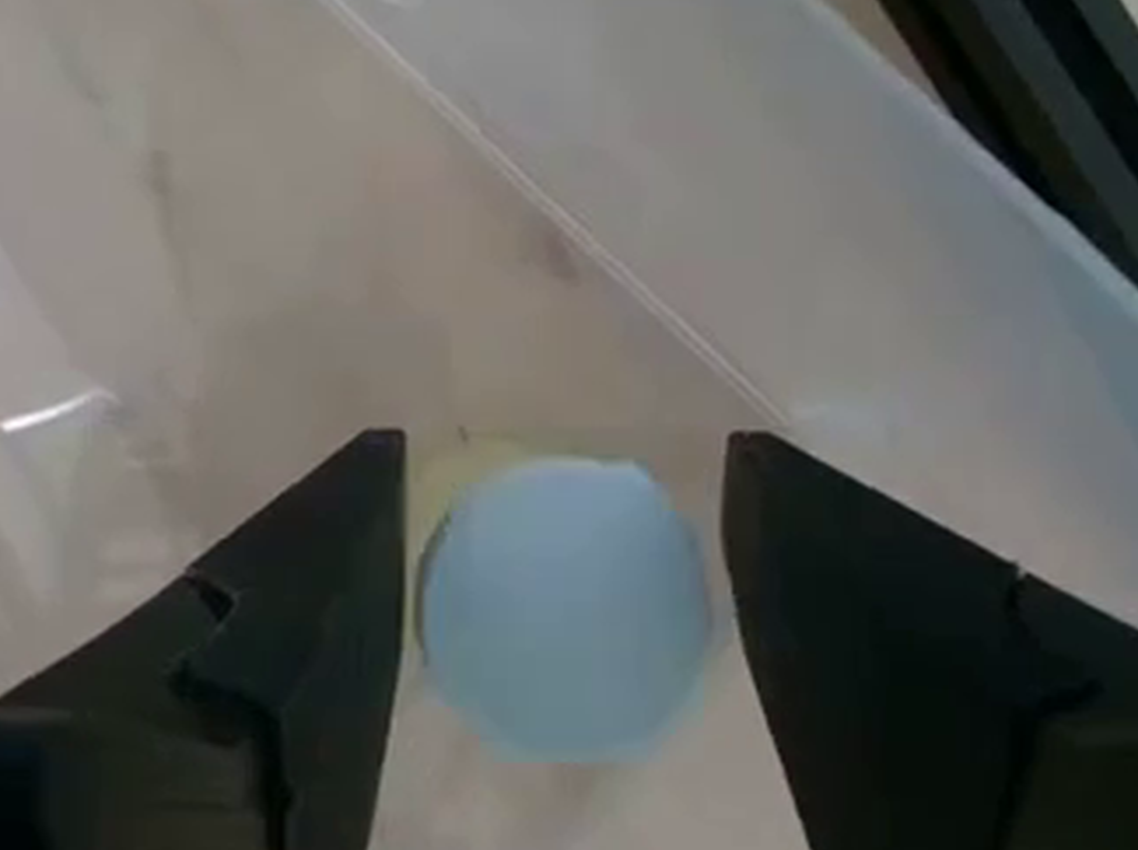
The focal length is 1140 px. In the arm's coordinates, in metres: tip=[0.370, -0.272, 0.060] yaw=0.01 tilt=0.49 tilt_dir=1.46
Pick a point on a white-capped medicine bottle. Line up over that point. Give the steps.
White-capped medicine bottle: pixel (561, 613)
Where the gripper would land: (586, 473)
Error right in the picture ≈ -0.004 m
Error up in the picture ≈ -0.011 m
Picture right, in the arm's axes = (cos(yaw), sin(yaw)) = (cos(0.01), sin(0.01)) = (1.000, 0.010)
Picture up, in the arm's axes = (-sin(yaw), cos(yaw)) = (-0.010, 1.000)
Move = error right × picture right + error up × picture up = -0.004 × (1.000, 0.010) + (-0.011) × (-0.010, 1.000) = (-0.004, -0.011) m
New position = tip + move = (0.370, -0.272) + (-0.004, -0.011) = (0.366, -0.283) m
Distance to move = √((-0.004)² + (-0.011)²) = 0.012 m
Already lined up (within 0.02 m)? 0.012 < 0.02, so yes
